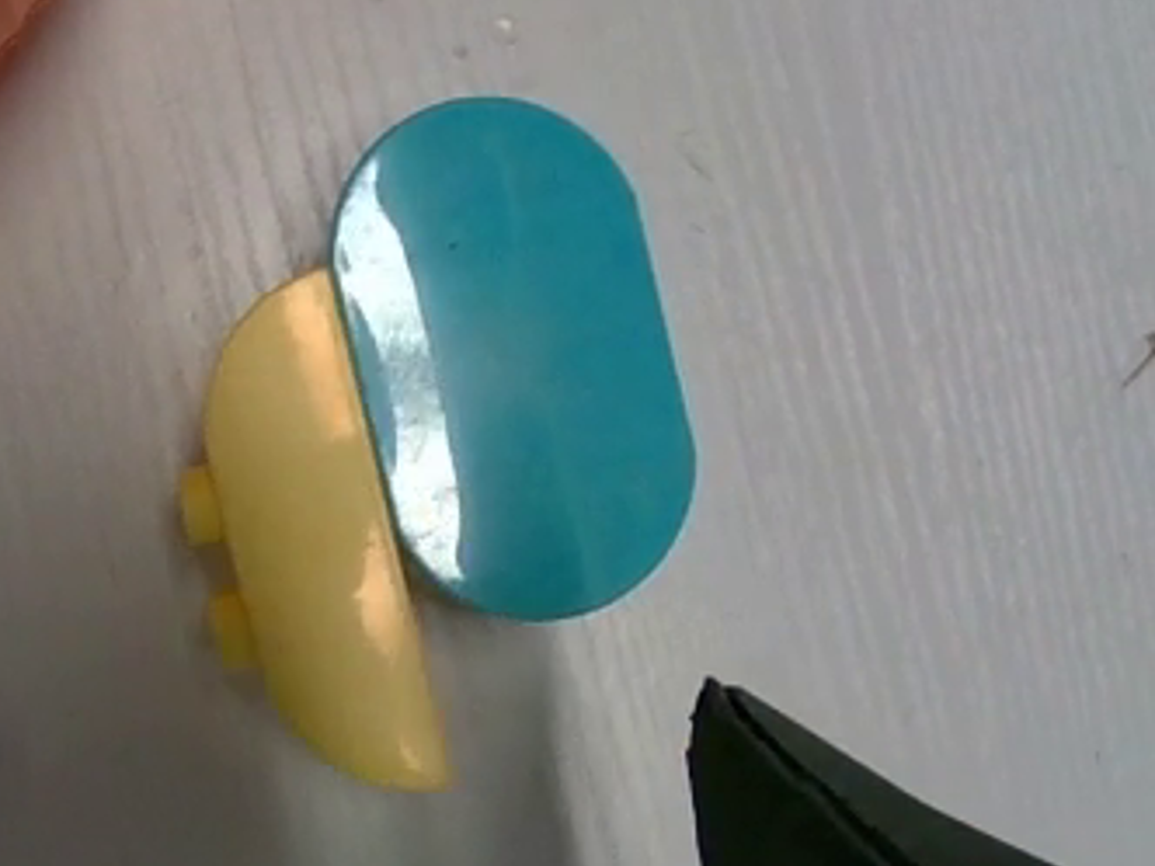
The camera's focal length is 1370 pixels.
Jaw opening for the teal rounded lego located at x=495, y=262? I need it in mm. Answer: 37 millimetres.
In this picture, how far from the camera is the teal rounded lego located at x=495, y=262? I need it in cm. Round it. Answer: 16 centimetres.
